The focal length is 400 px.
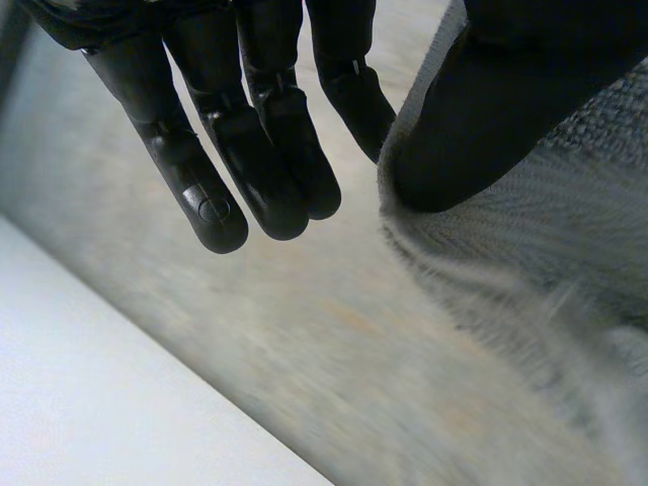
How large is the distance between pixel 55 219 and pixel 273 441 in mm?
781

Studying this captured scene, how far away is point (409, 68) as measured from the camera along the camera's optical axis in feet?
1.919

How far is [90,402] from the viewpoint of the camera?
25.50 inches

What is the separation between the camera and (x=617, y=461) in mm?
422

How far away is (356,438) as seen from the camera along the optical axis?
0.560 m

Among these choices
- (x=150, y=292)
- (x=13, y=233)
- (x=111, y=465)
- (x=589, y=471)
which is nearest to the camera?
(x=589, y=471)

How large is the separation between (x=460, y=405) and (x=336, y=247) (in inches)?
10.75

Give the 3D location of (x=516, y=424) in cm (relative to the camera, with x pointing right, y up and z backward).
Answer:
(22.8, -21.2, -46.8)

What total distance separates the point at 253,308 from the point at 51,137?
2.596 ft

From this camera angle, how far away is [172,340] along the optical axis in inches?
29.48

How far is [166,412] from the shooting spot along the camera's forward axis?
2.110ft

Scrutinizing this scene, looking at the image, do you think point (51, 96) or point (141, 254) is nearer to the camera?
point (141, 254)

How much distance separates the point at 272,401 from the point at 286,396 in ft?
0.090

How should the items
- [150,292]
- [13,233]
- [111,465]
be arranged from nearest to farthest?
[111,465] < [150,292] < [13,233]

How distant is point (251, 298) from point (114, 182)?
0.461 m

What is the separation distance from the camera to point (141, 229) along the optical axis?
81.9 centimetres

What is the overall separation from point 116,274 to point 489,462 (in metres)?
0.764

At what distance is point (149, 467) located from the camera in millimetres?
587

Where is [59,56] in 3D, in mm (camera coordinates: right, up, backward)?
(-706, 506, -1046)

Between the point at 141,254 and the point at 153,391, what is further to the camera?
the point at 141,254

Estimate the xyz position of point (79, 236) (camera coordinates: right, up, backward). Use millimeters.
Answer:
(-572, 23, -920)

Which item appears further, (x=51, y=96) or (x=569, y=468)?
(x=51, y=96)

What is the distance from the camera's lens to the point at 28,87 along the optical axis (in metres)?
1.102
